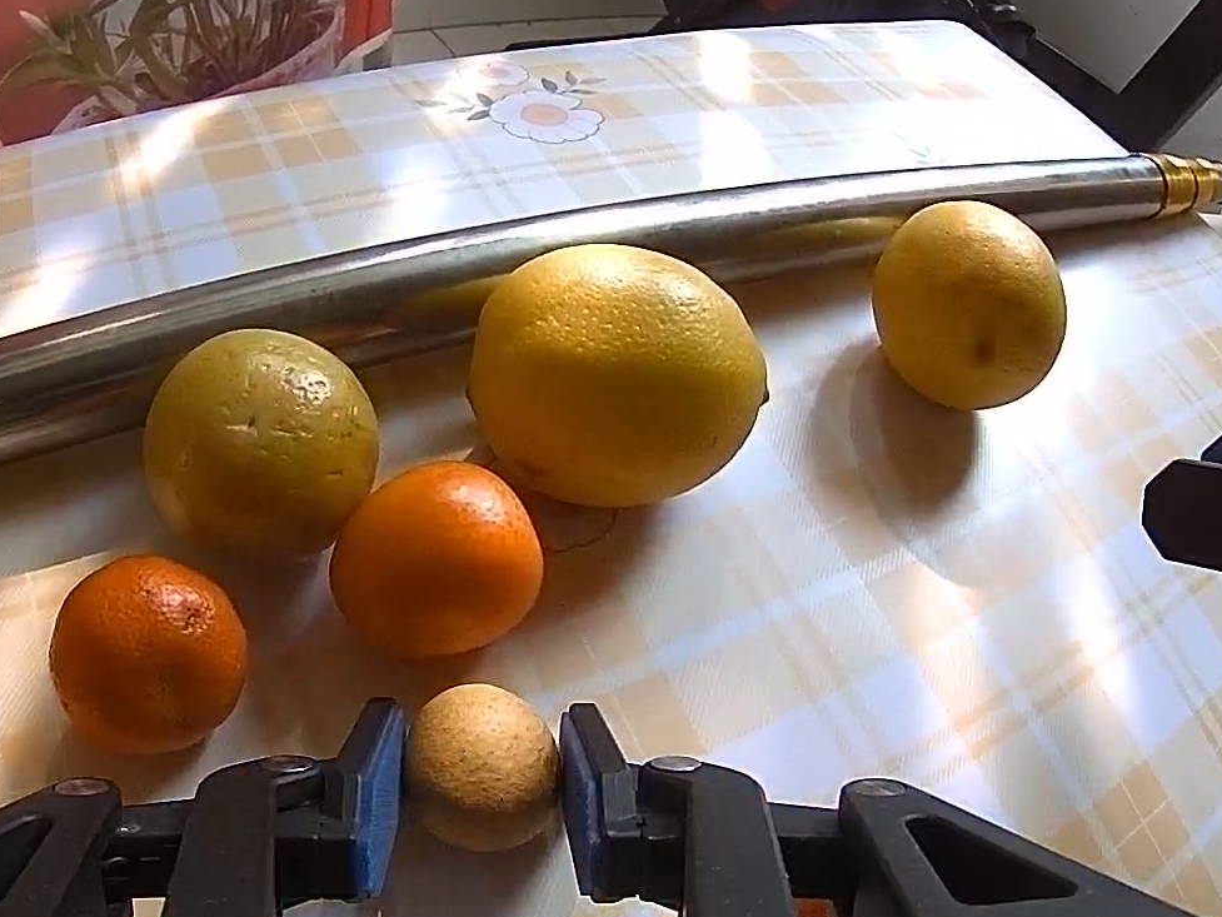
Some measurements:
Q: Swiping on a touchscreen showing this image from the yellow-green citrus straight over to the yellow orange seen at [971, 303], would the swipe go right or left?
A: Right
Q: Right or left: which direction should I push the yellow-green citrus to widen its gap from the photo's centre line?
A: Left
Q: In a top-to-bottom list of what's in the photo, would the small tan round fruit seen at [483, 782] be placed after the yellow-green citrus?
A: Yes
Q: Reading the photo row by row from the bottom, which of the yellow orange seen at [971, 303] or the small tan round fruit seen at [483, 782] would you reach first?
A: The small tan round fruit
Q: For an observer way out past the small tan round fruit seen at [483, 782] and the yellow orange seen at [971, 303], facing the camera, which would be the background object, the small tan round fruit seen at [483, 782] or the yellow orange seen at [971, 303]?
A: The small tan round fruit
